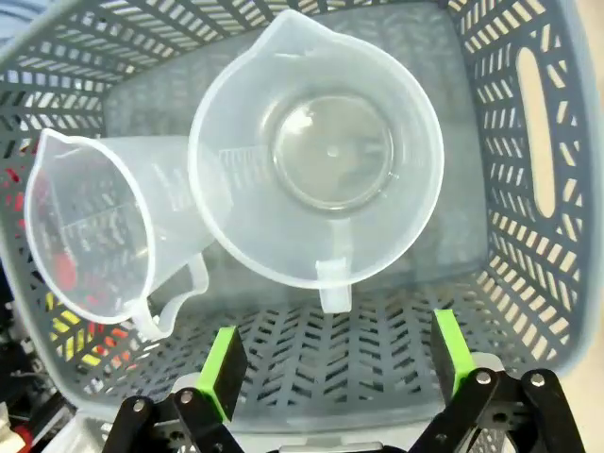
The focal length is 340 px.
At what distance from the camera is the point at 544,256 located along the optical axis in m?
0.15

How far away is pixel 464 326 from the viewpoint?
179 millimetres

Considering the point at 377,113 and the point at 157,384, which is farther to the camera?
the point at 377,113

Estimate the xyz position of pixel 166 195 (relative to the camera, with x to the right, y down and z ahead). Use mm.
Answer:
(-65, -17, 152)

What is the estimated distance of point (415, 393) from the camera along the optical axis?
0.464ft

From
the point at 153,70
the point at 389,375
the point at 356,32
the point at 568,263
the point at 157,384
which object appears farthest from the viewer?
the point at 153,70

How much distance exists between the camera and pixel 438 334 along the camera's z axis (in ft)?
0.40

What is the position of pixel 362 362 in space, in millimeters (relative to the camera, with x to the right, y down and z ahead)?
(31, 70, 173)

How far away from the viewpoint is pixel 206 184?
13.4 cm

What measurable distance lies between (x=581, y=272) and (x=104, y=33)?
278mm

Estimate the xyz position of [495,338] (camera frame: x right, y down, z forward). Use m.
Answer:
(0.104, 0.058, 0.160)

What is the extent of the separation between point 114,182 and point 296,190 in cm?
12.4

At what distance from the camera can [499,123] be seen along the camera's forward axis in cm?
17.5

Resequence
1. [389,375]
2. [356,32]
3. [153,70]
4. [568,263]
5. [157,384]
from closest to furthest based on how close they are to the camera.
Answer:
[568,263] → [389,375] → [157,384] → [356,32] → [153,70]

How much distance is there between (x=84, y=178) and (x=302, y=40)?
143 millimetres

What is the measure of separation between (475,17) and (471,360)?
0.612 feet

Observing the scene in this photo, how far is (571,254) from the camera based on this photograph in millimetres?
123

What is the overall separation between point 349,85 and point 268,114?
0.187 ft

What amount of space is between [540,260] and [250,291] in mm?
201

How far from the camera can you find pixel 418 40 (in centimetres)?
19.9

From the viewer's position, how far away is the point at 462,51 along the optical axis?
19.4 cm

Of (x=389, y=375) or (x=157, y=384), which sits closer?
(x=389, y=375)

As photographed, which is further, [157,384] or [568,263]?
[157,384]
